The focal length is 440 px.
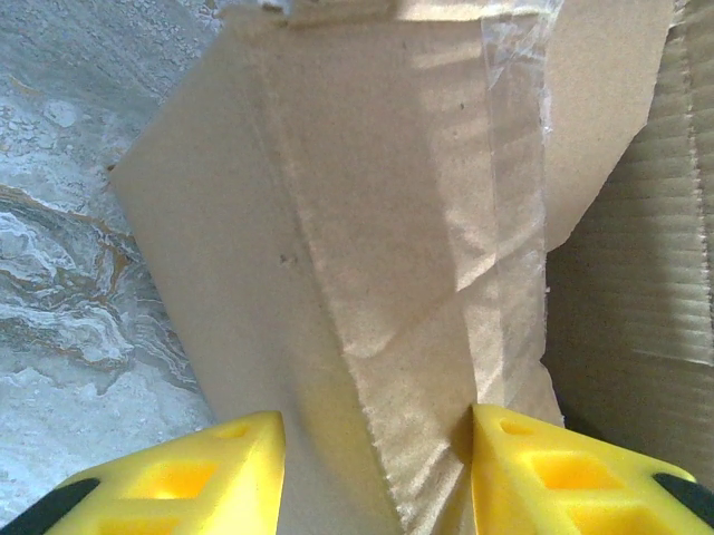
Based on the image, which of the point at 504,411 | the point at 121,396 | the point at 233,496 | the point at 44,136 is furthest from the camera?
the point at 121,396

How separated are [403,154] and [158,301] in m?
0.163

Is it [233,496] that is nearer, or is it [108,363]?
[233,496]

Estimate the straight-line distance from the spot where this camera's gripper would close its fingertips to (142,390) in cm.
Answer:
14.6

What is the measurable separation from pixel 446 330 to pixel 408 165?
3.3 cm

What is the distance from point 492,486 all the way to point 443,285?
0.035 metres

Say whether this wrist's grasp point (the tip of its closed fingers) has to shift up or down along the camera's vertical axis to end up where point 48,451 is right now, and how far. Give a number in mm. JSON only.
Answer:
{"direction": "down", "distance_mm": 40}

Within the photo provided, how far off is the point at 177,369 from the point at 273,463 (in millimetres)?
141

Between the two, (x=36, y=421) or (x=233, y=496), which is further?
(x=36, y=421)

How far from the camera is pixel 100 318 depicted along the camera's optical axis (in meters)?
0.185

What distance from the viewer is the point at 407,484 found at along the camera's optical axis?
77mm

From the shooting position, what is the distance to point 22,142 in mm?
166

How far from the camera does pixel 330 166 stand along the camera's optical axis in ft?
0.221

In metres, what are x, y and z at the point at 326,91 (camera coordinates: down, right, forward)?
(-0.026, -0.005, 0.065)

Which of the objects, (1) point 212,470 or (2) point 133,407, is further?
(2) point 133,407

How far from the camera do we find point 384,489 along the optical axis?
0.076 meters

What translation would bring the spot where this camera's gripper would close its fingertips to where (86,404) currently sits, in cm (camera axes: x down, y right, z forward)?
(2.3, -11.8, 9.1)

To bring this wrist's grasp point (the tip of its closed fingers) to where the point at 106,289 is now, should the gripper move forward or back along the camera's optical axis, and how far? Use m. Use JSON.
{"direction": "forward", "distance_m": 0.093}

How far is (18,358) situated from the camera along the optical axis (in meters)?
0.169

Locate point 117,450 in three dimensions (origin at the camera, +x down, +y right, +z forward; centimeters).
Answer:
(8.1, -10.8, 19.2)

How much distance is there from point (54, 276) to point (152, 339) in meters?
0.047

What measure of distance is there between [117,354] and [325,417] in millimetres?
146

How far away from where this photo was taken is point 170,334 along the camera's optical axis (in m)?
0.203

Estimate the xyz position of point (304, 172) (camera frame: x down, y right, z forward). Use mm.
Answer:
(-14, -9, 65)

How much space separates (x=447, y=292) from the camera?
8.5 cm

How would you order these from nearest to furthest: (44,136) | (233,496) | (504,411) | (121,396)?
(233,496) < (504,411) < (44,136) < (121,396)

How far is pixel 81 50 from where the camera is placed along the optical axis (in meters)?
0.176
